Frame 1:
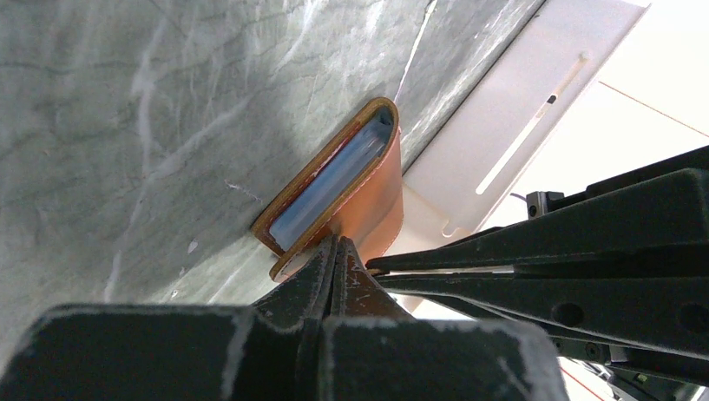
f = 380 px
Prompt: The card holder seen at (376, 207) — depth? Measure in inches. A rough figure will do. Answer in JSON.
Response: {"answer_in": 6}

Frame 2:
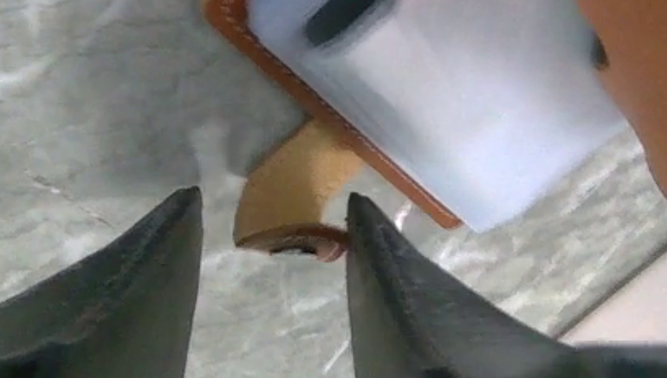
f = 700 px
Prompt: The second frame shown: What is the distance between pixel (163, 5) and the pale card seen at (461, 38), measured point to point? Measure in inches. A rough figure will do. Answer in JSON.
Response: {"answer_in": 2}

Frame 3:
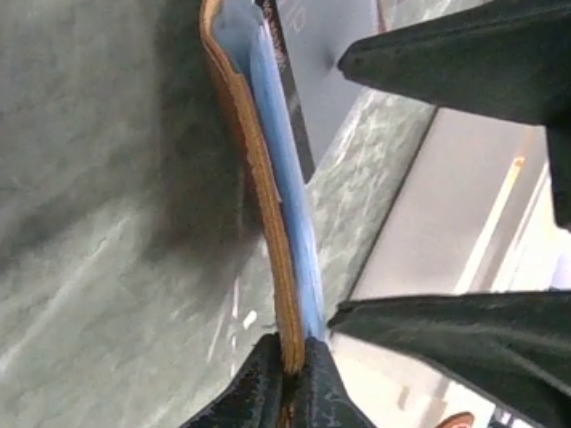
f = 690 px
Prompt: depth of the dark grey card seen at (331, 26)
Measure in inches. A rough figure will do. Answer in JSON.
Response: {"answer_in": 8}

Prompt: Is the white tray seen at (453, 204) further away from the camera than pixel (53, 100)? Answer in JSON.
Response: {"answer": true}

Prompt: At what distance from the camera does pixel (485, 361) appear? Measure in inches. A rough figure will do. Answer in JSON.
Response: {"answer_in": 7}

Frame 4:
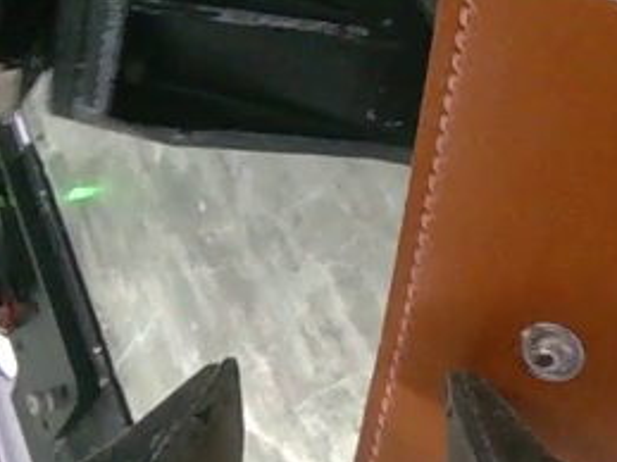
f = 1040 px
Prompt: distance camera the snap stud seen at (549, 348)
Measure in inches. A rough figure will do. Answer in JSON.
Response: {"answer_in": 5}

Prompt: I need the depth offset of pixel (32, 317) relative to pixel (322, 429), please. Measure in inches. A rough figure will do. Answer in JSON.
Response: {"answer_in": 7}

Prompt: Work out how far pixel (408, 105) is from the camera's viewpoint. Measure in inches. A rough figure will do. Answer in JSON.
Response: {"answer_in": 7}

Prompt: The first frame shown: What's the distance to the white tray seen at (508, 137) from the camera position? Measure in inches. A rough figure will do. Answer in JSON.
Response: {"answer_in": 10}

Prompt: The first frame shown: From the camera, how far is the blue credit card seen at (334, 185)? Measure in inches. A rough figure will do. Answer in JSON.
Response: {"answer_in": 6}

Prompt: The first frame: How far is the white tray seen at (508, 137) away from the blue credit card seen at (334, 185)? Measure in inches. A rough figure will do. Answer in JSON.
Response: {"answer_in": 6}

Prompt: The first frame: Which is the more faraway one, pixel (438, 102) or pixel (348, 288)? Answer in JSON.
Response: {"answer": "pixel (438, 102)"}

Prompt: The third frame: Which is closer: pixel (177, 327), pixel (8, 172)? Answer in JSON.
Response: {"answer": "pixel (8, 172)"}

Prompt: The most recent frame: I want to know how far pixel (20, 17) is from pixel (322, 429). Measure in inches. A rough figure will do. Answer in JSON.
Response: {"answer_in": 7}

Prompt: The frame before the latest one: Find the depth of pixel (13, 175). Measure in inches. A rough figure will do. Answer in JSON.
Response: {"answer_in": 6}

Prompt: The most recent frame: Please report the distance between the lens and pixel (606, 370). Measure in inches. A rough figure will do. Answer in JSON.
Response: {"answer_in": 5}

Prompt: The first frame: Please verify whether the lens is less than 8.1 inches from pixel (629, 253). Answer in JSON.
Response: {"answer": true}

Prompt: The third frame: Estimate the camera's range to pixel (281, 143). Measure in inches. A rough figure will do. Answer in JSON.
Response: {"answer_in": 5}

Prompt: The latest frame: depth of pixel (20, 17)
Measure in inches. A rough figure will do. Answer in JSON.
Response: {"answer_in": 6}

